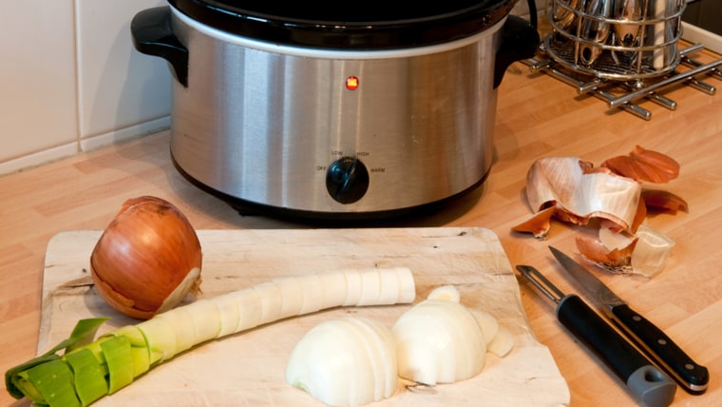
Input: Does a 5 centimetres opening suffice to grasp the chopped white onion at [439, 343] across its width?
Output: No
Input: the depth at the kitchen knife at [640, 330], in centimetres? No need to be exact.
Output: 121 centimetres
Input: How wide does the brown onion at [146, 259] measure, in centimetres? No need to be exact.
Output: 8 centimetres
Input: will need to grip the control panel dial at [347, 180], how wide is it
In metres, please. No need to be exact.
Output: 0.04 metres
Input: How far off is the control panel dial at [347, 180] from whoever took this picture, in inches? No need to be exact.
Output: 50 inches
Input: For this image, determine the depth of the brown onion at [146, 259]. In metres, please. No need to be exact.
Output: 1.15 metres
